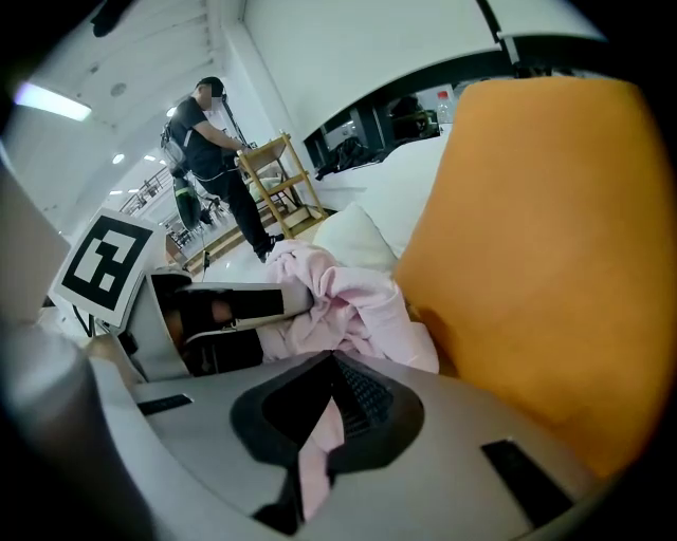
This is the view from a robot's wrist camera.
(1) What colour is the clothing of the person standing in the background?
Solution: The person's clothing is black.
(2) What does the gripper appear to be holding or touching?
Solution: The gripper appears to be in contact with a soft, crumpled piece of fabric.
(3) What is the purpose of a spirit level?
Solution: A spirit level is used to check whether a surface is perfectly horizontal or vertical.
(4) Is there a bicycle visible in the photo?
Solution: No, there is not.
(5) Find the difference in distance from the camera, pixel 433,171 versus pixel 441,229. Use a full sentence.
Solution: Pixel 433,171 is farther from the camera than pixel 441,229 by 52 millimeters.
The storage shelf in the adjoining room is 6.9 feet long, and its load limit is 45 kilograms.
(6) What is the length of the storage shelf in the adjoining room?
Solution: The storage shelf is 6.9 feet long.
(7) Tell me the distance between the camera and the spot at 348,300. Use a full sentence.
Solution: Along the camera's viewing axis, the spot at 348,300 is 133 millimeters out.
